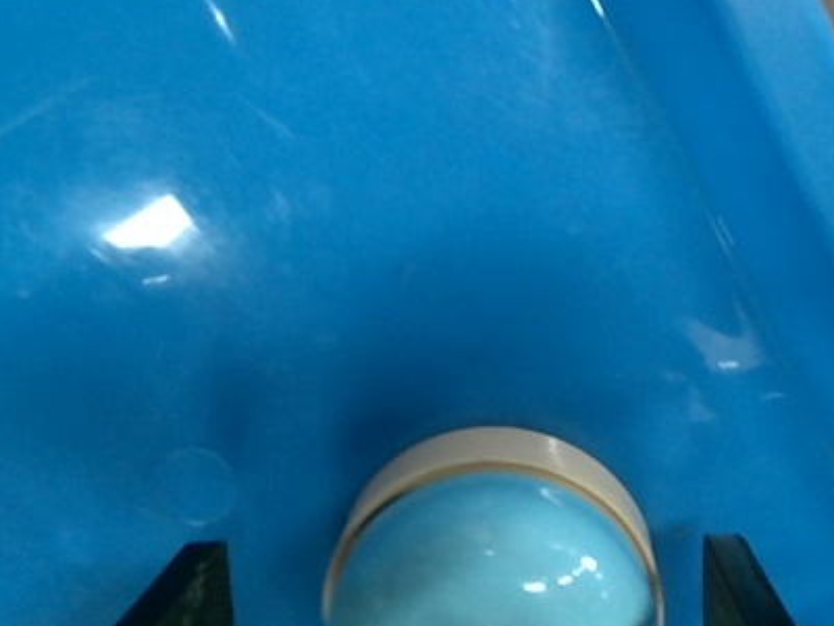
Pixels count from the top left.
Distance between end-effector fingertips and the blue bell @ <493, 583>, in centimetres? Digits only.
4.1
